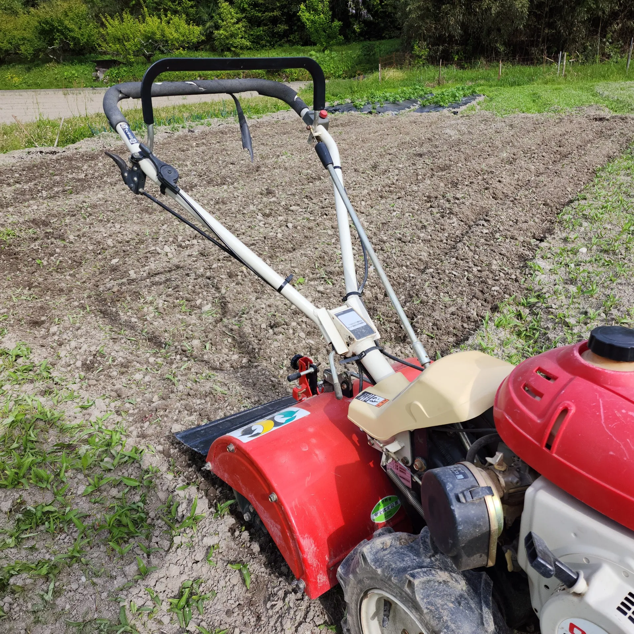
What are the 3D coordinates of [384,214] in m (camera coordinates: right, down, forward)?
(0.69, -1.05, 5.24)

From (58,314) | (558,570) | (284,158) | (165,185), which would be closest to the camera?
(558,570)

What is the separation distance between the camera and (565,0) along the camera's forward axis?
24.9m

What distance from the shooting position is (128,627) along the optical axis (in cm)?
171

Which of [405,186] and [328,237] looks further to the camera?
[405,186]

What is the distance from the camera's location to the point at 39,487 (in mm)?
2232

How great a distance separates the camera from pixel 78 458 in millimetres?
2367

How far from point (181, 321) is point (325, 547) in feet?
7.71

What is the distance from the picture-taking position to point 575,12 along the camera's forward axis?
2494 cm

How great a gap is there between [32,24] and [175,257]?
40.7 m

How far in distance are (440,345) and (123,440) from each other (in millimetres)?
1898

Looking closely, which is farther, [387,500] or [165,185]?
[165,185]

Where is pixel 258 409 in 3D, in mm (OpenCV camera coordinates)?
(-276, 435, 2410)

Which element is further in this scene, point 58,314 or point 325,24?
point 325,24

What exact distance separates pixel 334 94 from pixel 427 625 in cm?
1622

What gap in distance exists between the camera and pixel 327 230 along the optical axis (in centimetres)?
487

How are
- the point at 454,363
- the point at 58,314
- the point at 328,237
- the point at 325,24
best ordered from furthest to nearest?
the point at 325,24, the point at 328,237, the point at 58,314, the point at 454,363

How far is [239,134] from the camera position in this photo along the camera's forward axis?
944 cm

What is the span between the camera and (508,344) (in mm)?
3119

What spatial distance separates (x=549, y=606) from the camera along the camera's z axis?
98 cm

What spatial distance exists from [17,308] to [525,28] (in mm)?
30001

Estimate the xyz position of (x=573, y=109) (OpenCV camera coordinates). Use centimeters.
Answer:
(513, -415, 1024)

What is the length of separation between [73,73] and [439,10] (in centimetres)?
2189
